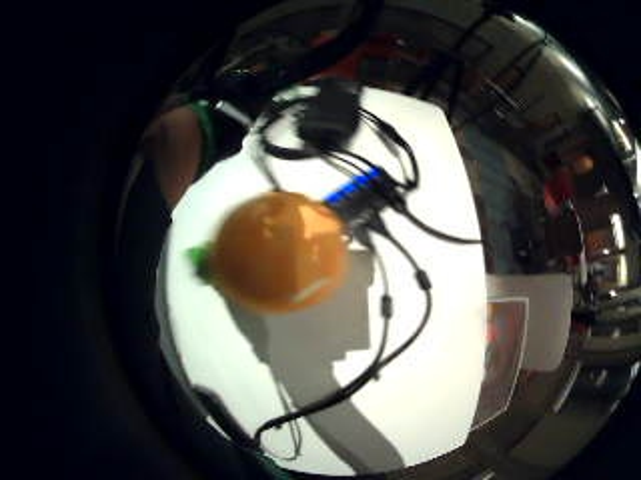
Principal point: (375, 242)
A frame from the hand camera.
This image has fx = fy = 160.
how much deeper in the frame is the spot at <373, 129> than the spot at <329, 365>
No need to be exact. I'd say 122 mm.
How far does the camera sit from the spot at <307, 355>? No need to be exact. Depth: 136 mm.
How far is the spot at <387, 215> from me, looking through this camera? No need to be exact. 208 mm, roughly.
